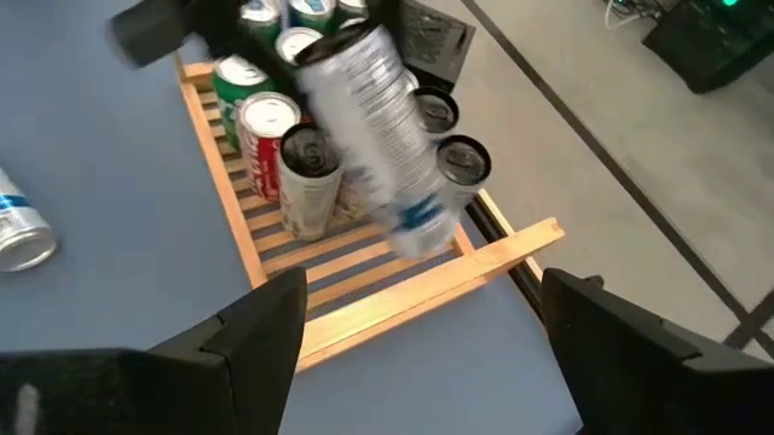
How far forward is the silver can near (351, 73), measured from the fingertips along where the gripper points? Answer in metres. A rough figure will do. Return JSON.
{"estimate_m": 0.14}

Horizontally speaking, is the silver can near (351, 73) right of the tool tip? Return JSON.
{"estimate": false}

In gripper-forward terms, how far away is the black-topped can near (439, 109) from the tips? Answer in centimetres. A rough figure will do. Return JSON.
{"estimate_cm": 29}

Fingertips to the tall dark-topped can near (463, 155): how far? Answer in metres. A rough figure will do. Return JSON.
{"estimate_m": 0.27}

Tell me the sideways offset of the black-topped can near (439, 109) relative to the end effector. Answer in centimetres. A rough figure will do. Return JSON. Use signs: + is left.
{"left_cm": -3}

